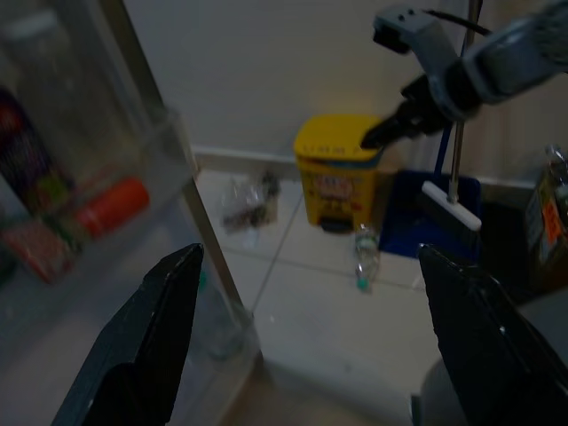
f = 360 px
Comparing pixel (517, 337) and pixel (294, 252), the smaller distance from the camera belongs to pixel (517, 337).
Pixel (64, 193) appears at a camera distance of 10.1 inches.
The additional distance from the camera to pixel (524, 171), beyond pixel (528, 362), is 36.3 inches.
Between pixel (153, 336) and pixel (57, 163), the more distant from the lens is pixel (57, 163).
